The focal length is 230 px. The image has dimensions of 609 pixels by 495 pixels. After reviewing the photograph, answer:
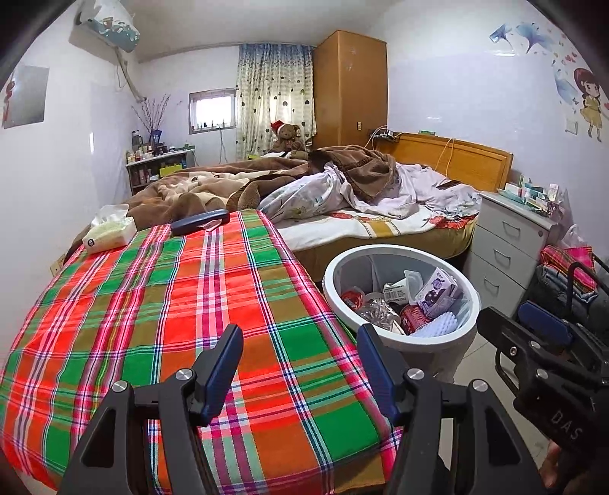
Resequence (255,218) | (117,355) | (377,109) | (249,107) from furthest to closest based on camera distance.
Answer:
(249,107)
(377,109)
(255,218)
(117,355)

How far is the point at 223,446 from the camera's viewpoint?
13.6cm

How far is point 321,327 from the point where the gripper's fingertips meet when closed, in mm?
132

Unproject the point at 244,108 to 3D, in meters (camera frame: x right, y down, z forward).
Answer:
(-0.646, -1.811, 2.164)

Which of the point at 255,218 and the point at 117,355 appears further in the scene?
the point at 255,218

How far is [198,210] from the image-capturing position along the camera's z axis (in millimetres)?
677

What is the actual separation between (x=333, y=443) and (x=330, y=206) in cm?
87.0

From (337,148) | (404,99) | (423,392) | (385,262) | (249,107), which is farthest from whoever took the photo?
(249,107)

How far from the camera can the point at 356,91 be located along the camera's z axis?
1734 millimetres

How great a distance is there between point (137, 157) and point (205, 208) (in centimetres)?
207.1

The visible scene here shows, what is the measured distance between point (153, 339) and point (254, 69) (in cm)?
293.2

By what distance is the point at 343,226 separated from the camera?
81.2cm

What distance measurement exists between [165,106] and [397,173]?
2614 mm

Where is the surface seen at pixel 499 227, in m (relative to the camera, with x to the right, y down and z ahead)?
(0.869, -0.175, 0.747)

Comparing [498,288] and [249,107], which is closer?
[498,288]

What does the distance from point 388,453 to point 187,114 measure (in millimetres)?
3064

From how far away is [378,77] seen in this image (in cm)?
169.3

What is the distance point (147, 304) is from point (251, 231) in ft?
0.891

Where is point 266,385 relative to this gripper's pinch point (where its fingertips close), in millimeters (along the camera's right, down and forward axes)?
(-32, 72, 61)

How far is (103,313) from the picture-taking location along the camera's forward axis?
254 mm

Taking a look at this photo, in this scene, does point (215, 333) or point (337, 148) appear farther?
point (337, 148)

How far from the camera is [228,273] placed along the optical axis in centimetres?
35.0

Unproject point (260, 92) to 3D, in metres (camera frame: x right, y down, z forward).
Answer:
(-0.474, -2.016, 2.115)

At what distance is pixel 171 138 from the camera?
2127 mm

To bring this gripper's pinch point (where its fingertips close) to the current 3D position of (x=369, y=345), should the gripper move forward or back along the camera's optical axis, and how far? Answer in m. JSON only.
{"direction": "back", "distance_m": 0.038}

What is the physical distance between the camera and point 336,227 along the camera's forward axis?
80.1cm

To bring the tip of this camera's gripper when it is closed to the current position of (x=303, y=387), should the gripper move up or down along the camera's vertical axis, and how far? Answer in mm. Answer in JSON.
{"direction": "down", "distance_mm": 73}
